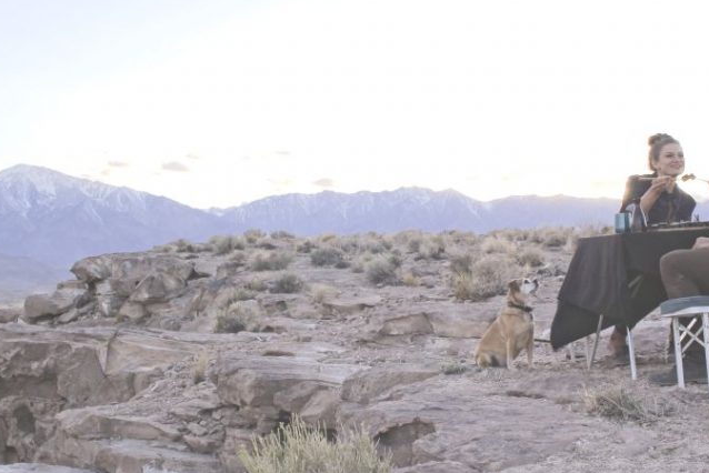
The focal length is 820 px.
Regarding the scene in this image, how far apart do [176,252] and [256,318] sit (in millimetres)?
10246

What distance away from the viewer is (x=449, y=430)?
17.5 ft

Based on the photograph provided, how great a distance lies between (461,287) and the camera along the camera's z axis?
41.2ft

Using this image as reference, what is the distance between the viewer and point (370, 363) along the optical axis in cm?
895

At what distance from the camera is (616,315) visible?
6212mm

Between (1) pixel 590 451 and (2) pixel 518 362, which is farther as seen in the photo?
(2) pixel 518 362

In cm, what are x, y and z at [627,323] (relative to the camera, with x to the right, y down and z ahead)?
(208, 67, 617)

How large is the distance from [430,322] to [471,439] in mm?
5700

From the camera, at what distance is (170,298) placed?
18.5m

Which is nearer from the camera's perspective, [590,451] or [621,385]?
[590,451]

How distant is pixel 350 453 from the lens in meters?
4.35

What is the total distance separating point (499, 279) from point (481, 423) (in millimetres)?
7355

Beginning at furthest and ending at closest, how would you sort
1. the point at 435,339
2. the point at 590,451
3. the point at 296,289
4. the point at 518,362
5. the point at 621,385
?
the point at 296,289
the point at 435,339
the point at 518,362
the point at 621,385
the point at 590,451

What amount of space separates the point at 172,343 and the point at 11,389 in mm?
2596

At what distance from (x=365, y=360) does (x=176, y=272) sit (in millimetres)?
10756

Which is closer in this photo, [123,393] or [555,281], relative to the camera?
[123,393]

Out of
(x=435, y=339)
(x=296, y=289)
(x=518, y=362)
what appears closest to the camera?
(x=518, y=362)

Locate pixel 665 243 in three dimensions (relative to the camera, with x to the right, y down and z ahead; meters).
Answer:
(2.31, 0.06, 6.06)

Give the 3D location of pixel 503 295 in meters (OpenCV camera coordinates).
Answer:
(2.27, 0.91, 12.36)

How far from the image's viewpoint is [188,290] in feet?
61.1

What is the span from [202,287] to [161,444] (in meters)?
10.4

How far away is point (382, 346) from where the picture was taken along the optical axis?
33.9 feet

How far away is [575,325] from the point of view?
6.56m
